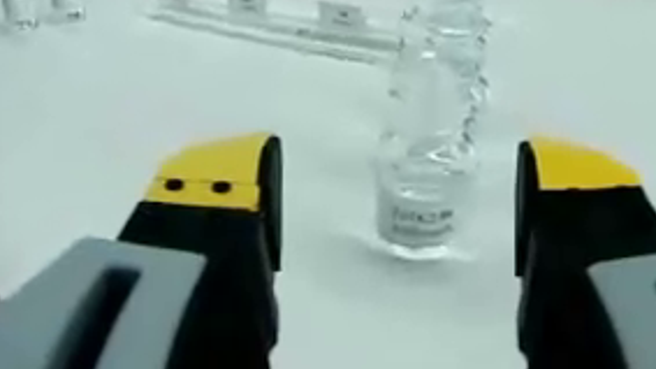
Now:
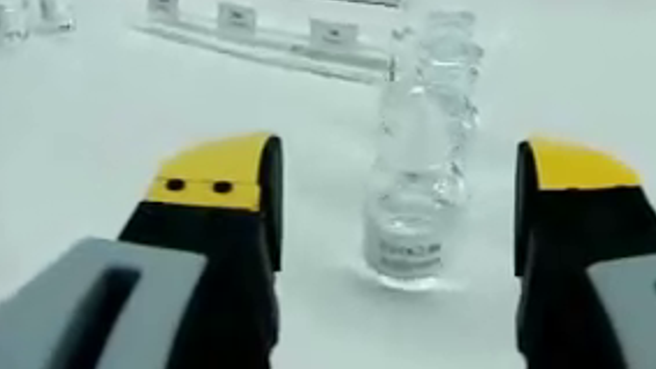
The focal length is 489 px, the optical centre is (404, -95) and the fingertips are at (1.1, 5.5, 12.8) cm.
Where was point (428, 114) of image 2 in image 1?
[439, 76]
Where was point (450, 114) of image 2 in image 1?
[462, 76]
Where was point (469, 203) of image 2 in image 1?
[479, 171]
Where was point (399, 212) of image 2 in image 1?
[409, 182]
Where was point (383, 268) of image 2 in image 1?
[394, 236]
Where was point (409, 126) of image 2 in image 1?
[419, 89]
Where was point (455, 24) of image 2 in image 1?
[464, 0]
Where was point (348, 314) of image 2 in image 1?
[357, 284]
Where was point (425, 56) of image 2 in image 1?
[434, 26]
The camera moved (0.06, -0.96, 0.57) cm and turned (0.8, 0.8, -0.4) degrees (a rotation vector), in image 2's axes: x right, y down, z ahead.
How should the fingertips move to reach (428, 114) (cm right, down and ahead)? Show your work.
Same point in image 1: (439, 76)
Lens distortion: too large to triangulate
Depth ≈ 17.7 cm
Right of the camera ≈ 0.9 cm
Down from the camera ≈ 8.1 cm
From the fingertips = (right, down, depth) - fingertips = (0.9, 8.1, 17.7) - (1.1, 5.5, 12.8) = (-0.2, 2.6, 4.9) cm
Between the fingers? no
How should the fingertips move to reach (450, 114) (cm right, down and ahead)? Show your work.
Same point in image 1: (462, 76)
Lens distortion: too large to triangulate
Depth ≈ 17.5 cm
Right of the camera ≈ 1.8 cm
Down from the camera ≈ 8.0 cm
From the fingertips = (right, down, depth) - fingertips = (1.8, 8.0, 17.5) - (1.1, 5.5, 12.8) = (0.7, 2.5, 4.7) cm
Between the fingers? no
